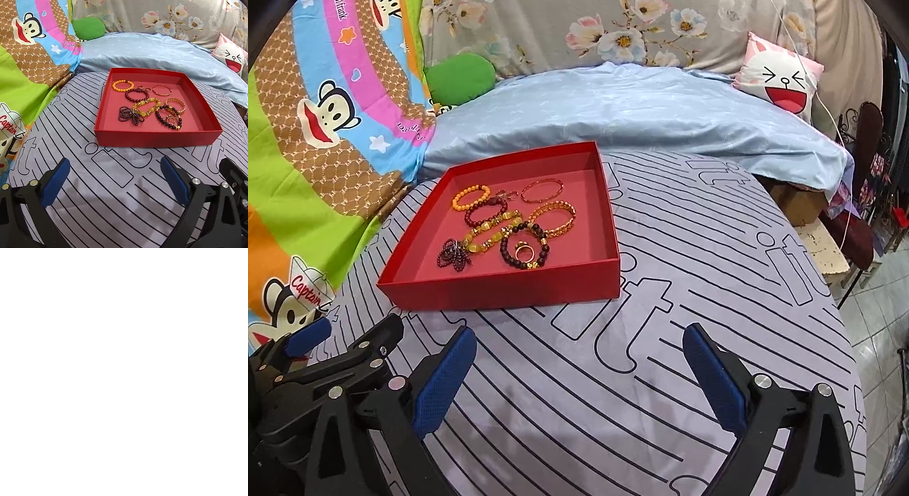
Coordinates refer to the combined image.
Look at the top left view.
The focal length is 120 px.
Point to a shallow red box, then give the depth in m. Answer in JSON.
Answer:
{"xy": [156, 138], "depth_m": 0.179}

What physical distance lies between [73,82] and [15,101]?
20.9 cm

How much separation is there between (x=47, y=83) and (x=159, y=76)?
14.23 inches

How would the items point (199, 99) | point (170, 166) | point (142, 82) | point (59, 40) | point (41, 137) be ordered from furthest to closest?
point (59, 40) > point (142, 82) > point (199, 99) > point (41, 137) > point (170, 166)

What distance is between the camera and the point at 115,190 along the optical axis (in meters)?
0.160

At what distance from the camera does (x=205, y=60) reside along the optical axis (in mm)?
572

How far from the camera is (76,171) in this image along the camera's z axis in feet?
0.575

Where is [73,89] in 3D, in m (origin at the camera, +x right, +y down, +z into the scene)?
(-0.159, -0.110, 0.338)

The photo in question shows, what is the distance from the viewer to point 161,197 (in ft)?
0.496

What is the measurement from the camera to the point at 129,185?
16.4 centimetres

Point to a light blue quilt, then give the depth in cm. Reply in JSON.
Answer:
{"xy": [152, 51], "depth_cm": 51.0}

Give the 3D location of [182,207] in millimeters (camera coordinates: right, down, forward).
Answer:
(97, 132, 135)

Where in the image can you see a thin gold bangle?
(161, 89)

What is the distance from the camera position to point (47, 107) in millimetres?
284

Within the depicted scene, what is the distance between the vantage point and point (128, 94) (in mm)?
311

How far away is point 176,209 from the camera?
135mm

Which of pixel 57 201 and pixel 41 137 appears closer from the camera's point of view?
pixel 57 201

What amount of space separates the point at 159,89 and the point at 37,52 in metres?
0.460

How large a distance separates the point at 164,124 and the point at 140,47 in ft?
1.817

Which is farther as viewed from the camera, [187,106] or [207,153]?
[187,106]

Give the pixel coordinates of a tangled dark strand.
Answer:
[130, 115]
